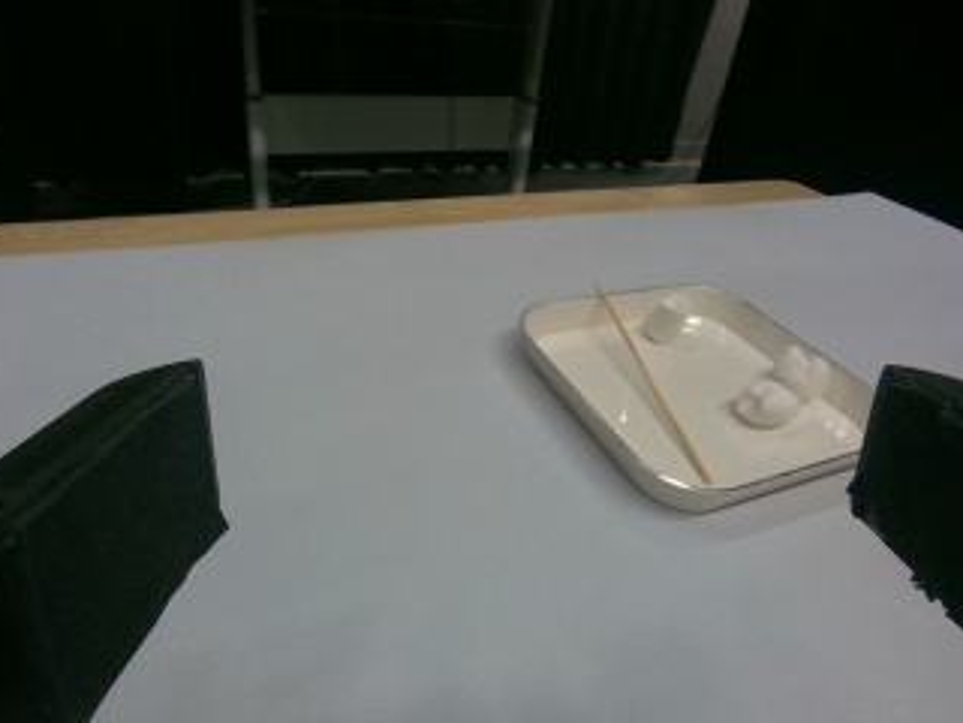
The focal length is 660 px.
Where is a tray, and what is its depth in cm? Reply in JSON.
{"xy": [705, 369], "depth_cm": 35.7}
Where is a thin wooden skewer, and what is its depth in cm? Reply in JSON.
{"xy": [678, 429], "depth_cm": 30.6}
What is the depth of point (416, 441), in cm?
28.6
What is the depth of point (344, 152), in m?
1.788
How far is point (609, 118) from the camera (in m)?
2.418
